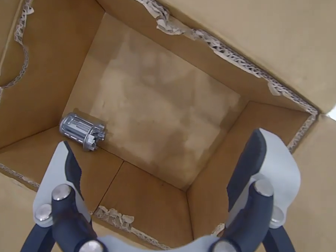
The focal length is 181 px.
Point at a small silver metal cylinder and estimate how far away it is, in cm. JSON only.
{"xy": [83, 132], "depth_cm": 30.7}
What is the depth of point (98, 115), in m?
0.343
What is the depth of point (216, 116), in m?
0.344
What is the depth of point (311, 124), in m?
0.186
